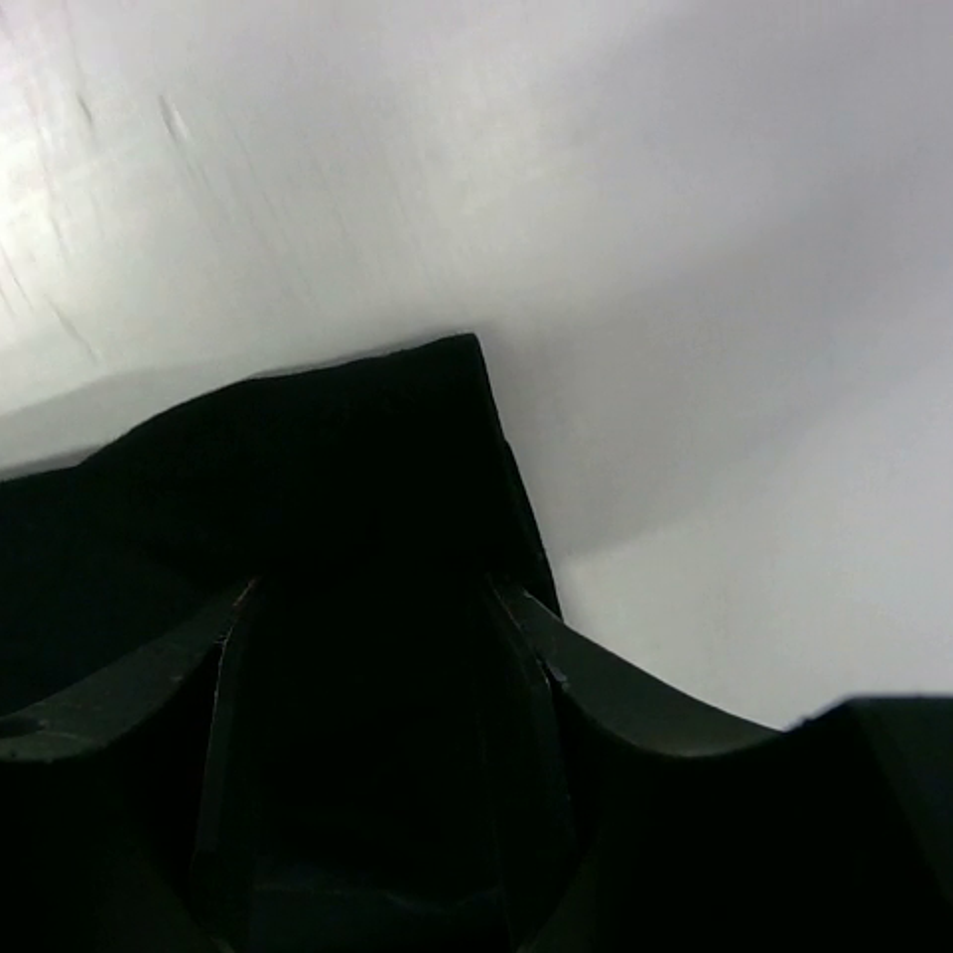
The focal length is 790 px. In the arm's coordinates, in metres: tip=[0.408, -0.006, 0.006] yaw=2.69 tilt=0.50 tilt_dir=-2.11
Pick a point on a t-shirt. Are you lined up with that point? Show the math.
T-shirt: pixel (340, 457)
Going straight down, the gripper lands at: (369, 570)
Error right in the image ≈ -0.005 m
Error up in the image ≈ 0.023 m
Image right, in the arm's axes = (cos(yaw), sin(yaw)) = (cos(2.69), sin(2.69)) = (-0.900, 0.436)
Image up, in the arm's axes = (-sin(yaw), cos(yaw)) = (-0.436, -0.900)
Move = error right · image right + error up · image up = -0.005 · (-0.900, 0.436) + 0.023 · (-0.436, -0.900) = (-0.006, -0.023) m
New position = tip + move = (0.408, -0.006) + (-0.006, -0.023) = (0.402, -0.029) m
Distance to move = √((-0.006)² + (-0.023)²) = 0.024 m
Lined up (within 0.02 m)? 0.024 ≥ 0.02, so no
